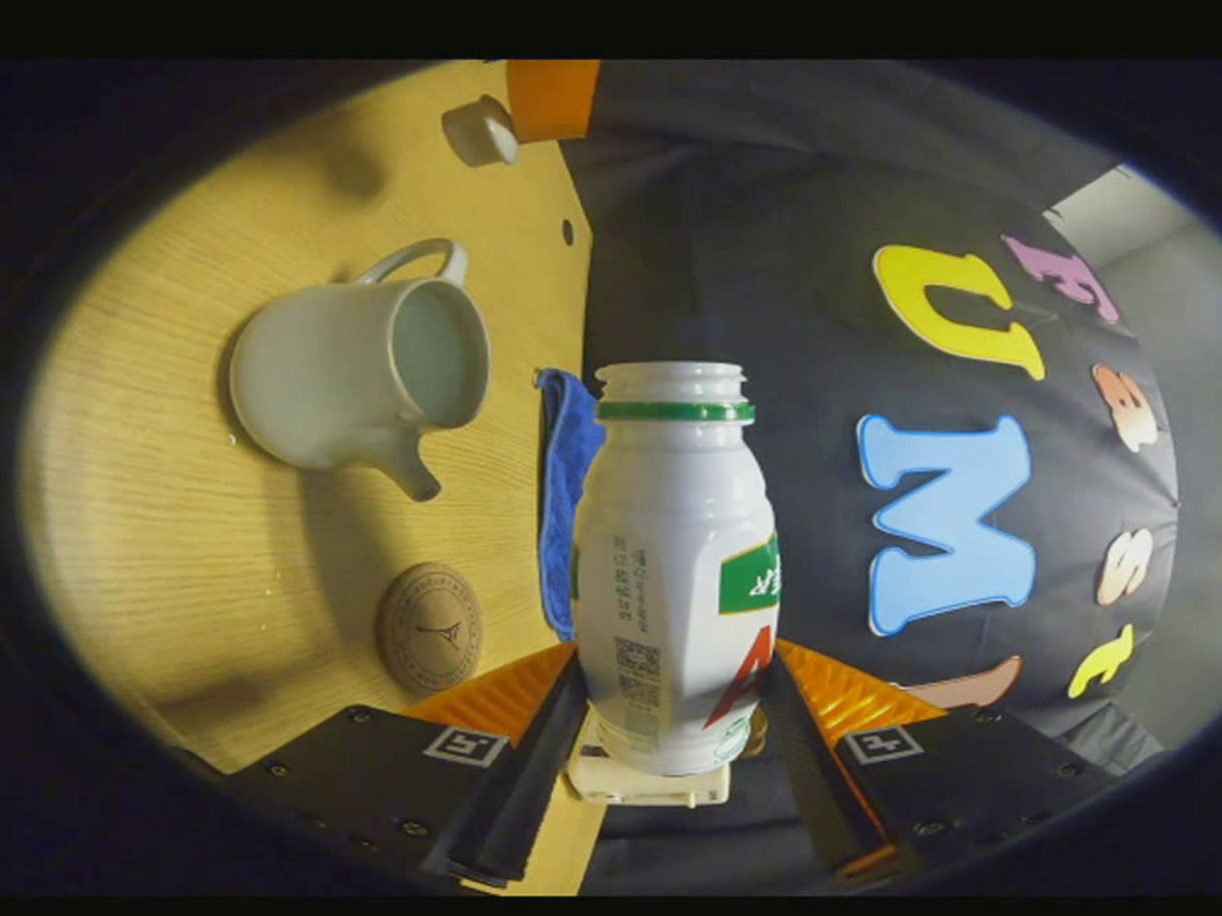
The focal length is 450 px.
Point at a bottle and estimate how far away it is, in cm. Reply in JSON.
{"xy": [677, 576], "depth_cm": 9.8}
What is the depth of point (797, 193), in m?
0.570
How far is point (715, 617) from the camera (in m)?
0.104
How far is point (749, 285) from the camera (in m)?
0.569
